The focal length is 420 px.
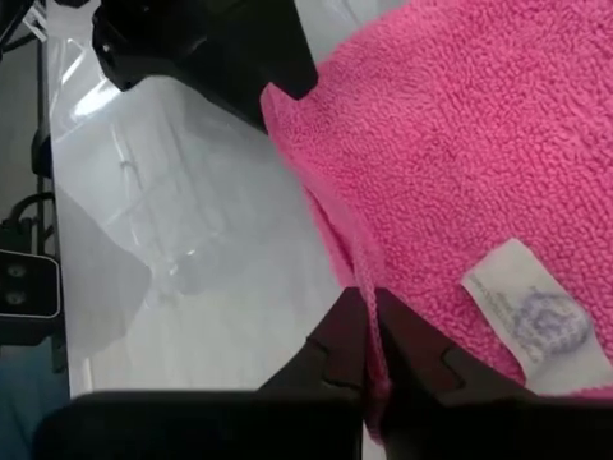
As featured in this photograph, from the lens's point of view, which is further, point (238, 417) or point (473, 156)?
point (473, 156)

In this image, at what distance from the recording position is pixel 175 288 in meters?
0.213

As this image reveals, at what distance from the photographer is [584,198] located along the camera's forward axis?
4.70 inches

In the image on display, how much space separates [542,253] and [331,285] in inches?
2.90

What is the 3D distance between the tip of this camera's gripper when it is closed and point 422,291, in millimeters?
36

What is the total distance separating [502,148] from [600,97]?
3.3cm

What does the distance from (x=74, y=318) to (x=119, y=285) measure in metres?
0.045

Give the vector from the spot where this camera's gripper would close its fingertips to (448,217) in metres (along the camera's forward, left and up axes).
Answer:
(0.033, -0.032, 0.023)

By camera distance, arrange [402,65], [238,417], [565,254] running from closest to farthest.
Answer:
[238,417], [565,254], [402,65]

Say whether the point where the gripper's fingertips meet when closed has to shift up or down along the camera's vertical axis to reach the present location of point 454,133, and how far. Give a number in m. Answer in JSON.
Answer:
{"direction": "up", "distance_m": 0.055}

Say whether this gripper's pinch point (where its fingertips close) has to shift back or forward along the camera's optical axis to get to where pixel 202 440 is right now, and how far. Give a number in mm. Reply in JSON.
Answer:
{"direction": "back", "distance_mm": 73}

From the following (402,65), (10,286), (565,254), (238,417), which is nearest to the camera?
(238,417)

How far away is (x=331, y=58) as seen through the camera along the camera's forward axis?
0.622 ft

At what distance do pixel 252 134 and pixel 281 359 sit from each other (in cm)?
11.2

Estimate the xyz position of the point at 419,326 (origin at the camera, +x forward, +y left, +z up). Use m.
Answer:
(0.079, -0.022, -0.019)

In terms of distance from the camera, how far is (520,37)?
144 mm

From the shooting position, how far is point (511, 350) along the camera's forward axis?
0.117 m

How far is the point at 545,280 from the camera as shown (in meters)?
0.118

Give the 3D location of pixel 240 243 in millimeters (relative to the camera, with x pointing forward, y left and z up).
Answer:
(194, 30, -6)

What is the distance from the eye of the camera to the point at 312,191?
0.175 meters

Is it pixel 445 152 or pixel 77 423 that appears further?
pixel 445 152

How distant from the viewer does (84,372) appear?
23.8 cm

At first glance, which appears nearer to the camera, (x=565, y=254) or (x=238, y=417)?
(x=238, y=417)

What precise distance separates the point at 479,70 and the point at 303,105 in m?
0.077

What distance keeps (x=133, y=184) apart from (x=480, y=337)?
22.4cm

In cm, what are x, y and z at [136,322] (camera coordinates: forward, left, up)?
(22.3, 9.0, -4.9)

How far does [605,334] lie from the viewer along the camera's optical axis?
0.349 ft
